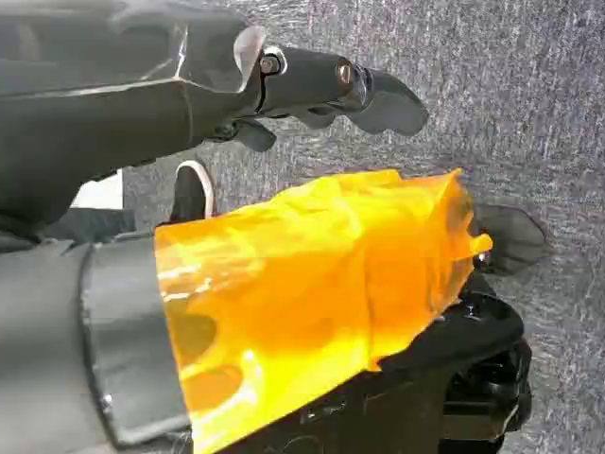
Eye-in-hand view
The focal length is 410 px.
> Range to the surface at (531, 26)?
Close to 51.2 centimeters.
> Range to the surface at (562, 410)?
Close to 56.3 centimeters.
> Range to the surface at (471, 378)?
Close to 21.6 centimeters.
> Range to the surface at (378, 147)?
Close to 66.6 centimeters.
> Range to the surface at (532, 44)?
Close to 51.5 centimeters.
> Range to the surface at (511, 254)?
Close to 56.0 centimeters.
